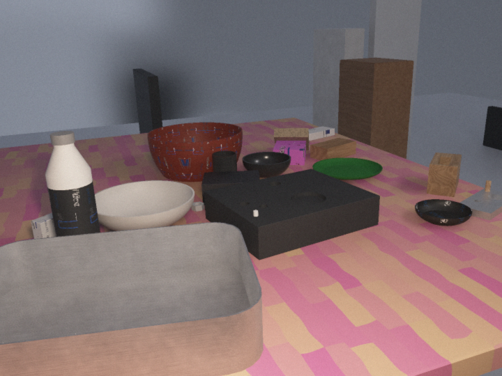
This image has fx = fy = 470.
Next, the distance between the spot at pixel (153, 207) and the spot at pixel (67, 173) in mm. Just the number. 218
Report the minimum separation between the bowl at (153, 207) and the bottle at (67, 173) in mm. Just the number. 4
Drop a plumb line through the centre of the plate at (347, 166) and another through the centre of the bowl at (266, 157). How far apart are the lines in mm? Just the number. 168
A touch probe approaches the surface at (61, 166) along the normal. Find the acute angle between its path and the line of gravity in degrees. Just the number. 64
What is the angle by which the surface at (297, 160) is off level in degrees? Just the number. 90
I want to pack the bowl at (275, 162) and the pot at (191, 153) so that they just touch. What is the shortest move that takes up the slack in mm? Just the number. 9
